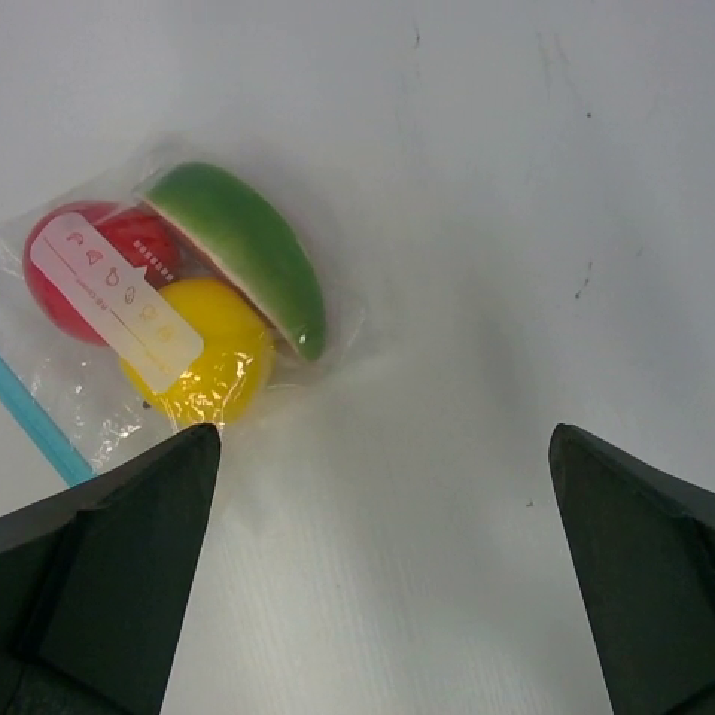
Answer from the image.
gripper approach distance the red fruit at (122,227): 16 cm
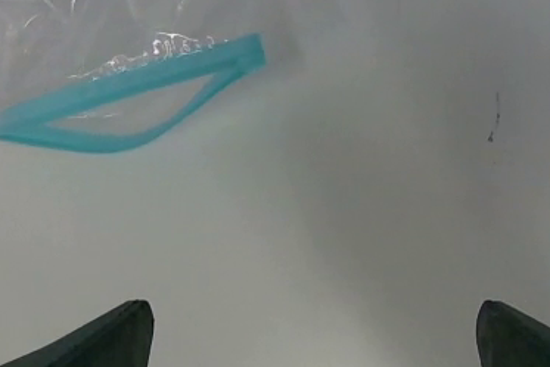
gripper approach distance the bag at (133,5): 23 cm
